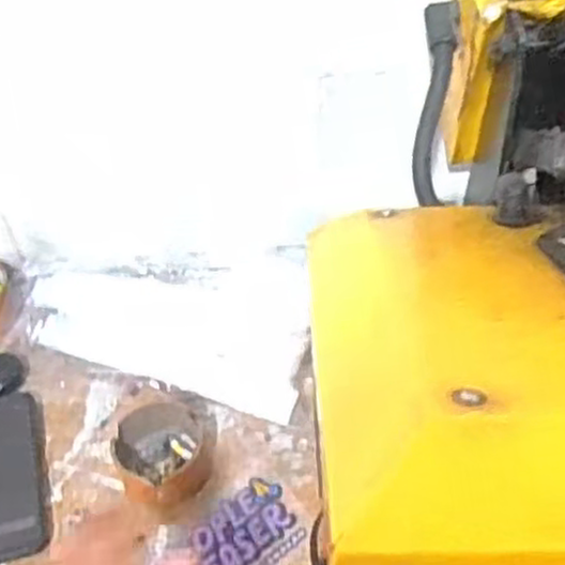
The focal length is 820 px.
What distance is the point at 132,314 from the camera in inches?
34.52

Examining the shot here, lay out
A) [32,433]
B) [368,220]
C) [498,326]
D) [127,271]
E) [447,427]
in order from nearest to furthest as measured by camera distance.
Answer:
[447,427] < [498,326] < [368,220] < [32,433] < [127,271]

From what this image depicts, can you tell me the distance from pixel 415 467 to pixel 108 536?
1.629ft

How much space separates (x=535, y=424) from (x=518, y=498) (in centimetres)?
2.8

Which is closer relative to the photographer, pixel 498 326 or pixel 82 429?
pixel 498 326

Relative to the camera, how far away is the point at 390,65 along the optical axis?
3.058 feet

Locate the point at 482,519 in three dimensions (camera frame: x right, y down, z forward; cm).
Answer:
(6.8, 8.1, 27.9)

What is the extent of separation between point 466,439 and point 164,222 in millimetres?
691

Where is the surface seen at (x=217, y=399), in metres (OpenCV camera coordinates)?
(-0.063, 0.114, 0.798)

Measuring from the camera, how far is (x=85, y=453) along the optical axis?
776 millimetres

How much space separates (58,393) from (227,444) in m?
0.184

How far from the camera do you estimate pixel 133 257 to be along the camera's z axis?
92.6cm

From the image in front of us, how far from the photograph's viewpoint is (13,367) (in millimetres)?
854

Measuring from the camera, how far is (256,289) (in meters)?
0.881

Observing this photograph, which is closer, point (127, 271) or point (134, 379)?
point (134, 379)

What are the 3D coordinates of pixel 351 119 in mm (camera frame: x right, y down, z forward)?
(79, -186, 948)

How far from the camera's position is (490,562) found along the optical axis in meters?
0.274

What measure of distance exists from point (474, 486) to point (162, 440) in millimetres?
522

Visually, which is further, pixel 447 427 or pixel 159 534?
pixel 159 534

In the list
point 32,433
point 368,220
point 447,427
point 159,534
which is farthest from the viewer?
point 32,433

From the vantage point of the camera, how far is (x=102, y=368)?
827 millimetres

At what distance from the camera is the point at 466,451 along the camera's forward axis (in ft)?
0.951

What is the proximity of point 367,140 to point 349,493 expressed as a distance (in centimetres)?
69.0
